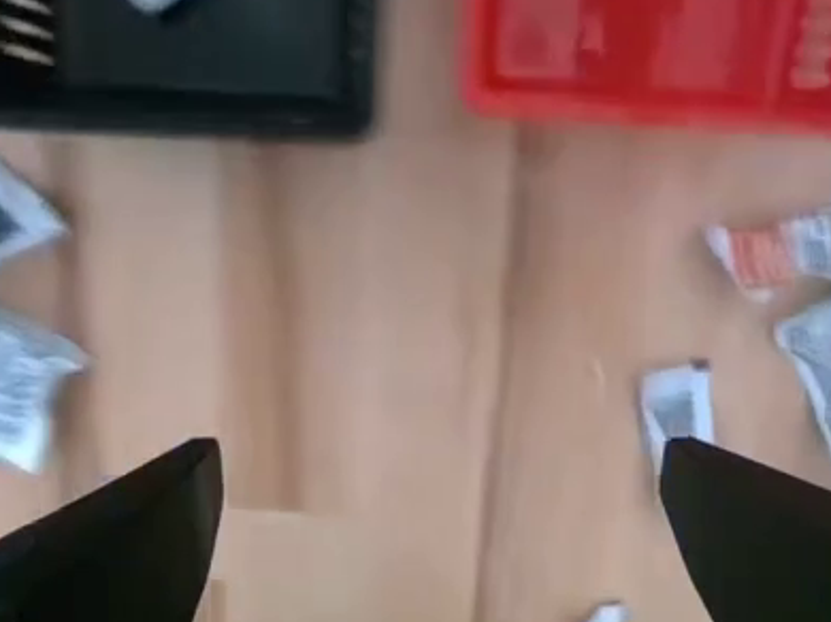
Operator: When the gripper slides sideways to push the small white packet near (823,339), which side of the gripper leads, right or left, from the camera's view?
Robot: right
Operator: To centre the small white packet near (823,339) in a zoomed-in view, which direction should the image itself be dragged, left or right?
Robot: left
